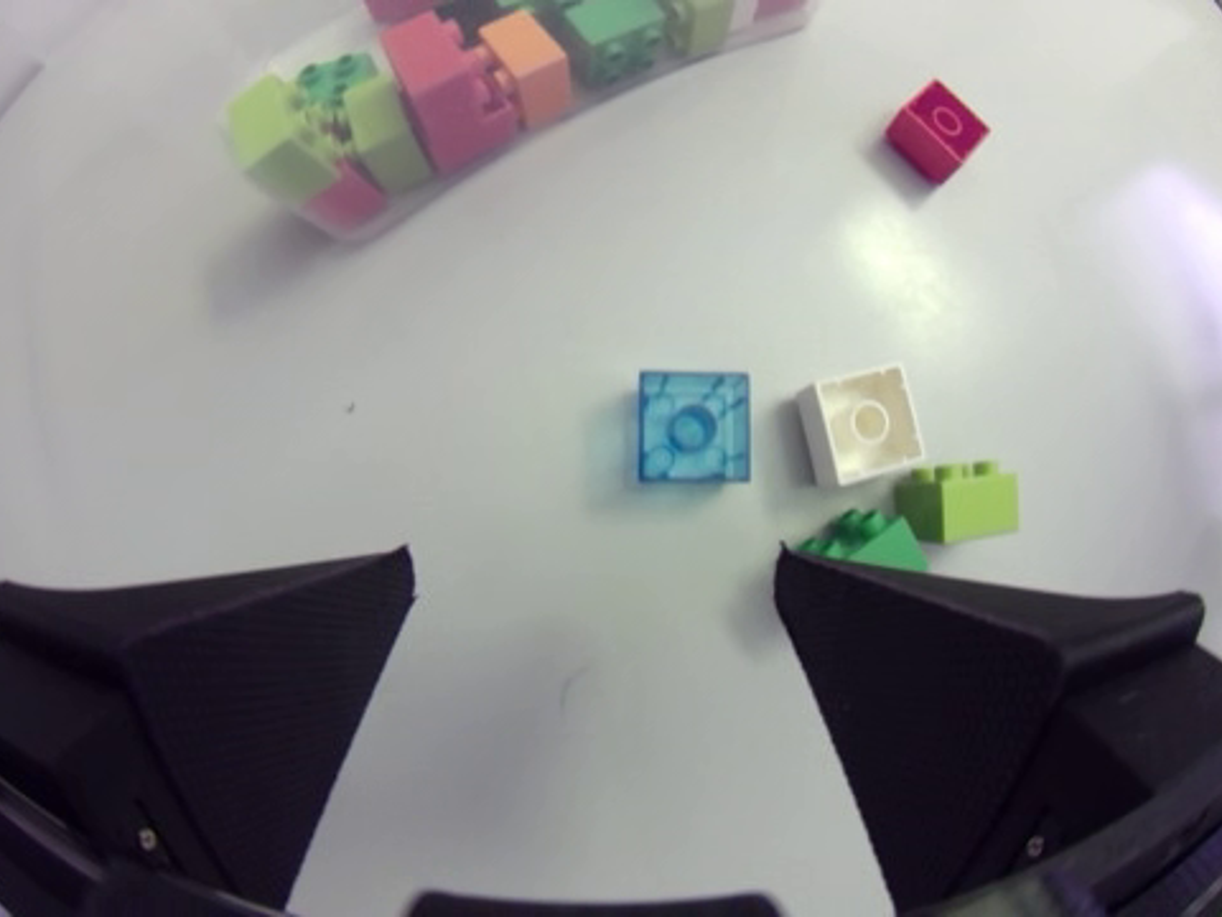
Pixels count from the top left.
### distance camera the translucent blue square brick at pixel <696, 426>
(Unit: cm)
16.0 cm

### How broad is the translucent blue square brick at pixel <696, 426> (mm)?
31 mm

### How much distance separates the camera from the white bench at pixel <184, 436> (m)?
0.188 m

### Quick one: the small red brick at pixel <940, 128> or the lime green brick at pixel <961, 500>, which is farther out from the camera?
the small red brick

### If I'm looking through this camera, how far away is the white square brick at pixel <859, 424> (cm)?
16.0 cm

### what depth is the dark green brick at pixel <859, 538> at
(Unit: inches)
6.0 in

